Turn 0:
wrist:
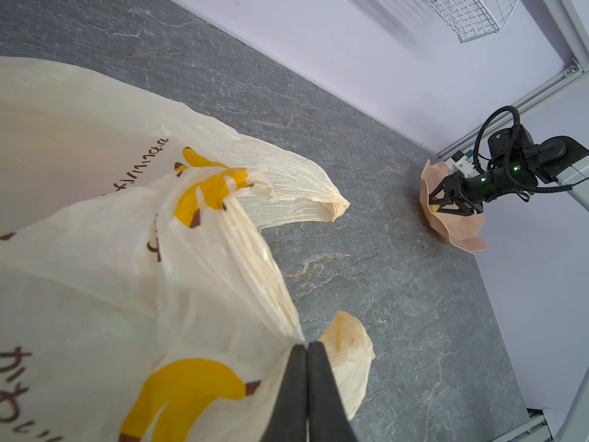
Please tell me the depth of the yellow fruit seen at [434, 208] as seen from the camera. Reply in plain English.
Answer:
Roughly 59.6 cm from the viewpoint.
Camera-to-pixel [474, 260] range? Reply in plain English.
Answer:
Estimated at 71.2 cm.
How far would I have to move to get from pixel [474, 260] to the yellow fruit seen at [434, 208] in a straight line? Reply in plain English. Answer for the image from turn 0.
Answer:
Best guess: 25.6 cm.
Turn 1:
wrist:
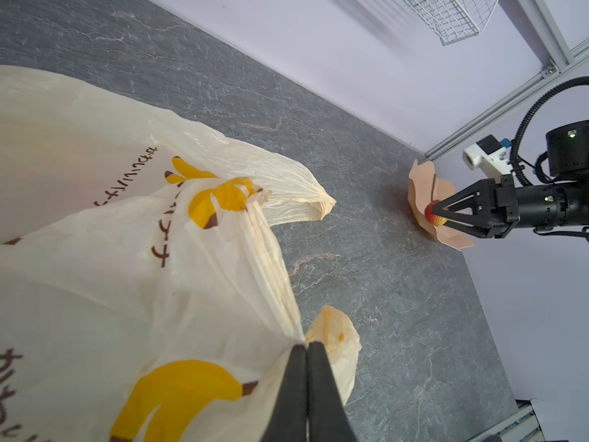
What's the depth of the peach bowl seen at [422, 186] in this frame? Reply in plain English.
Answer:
Roughly 65.0 cm from the viewpoint.
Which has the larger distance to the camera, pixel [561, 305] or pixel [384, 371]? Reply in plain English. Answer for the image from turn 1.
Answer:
Pixel [561, 305] lies farther out.
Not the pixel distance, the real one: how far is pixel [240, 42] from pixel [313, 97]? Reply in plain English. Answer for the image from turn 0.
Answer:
About 18.6 cm, straight-line.
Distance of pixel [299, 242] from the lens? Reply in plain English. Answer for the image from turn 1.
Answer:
Somewhere near 41.8 cm.
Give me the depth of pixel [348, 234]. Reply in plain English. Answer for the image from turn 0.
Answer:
About 47.1 cm from the camera.
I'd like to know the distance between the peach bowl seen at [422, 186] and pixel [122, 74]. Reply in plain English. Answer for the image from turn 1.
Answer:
My estimate is 66.5 cm.
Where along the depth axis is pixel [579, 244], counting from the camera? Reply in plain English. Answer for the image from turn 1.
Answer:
Roughly 56.9 cm.
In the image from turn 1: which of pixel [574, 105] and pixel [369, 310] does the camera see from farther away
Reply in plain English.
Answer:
Pixel [574, 105] is the farther one.
